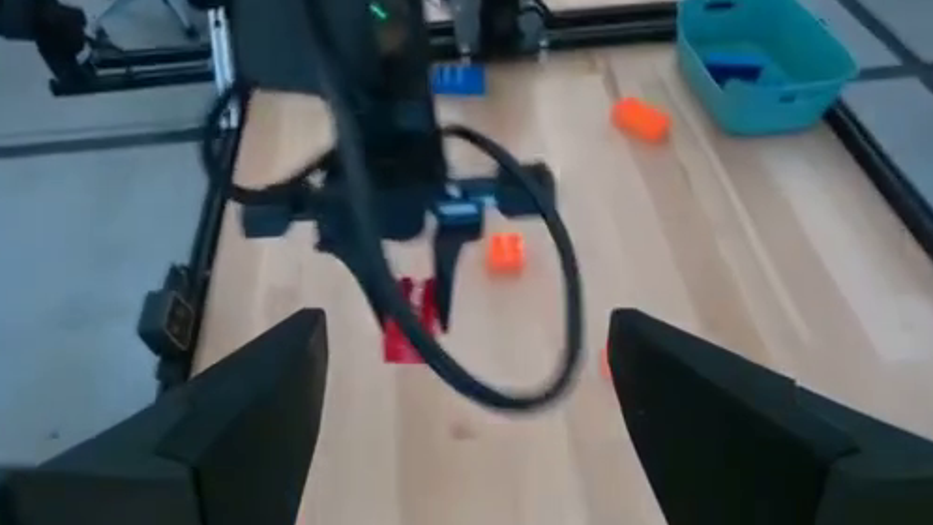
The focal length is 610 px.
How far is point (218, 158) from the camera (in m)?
0.763
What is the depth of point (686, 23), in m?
0.793
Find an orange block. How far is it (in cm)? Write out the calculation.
Pixel: (639, 117)
Edge pixels: (615, 107), (666, 132)
Apparent size = sqrt((666 - 615)**2 + (132 - 107)**2) = 57 px
Physical size ~ 6.7 cm
Distance from the camera = focal length * physical size / apparent size = 610 * 6.7 / 57 = 71.7 cm
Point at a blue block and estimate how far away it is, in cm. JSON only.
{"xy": [459, 79], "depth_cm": 79.8}
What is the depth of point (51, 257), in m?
1.874
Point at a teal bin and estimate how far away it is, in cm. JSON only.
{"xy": [752, 23], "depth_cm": 79.9}
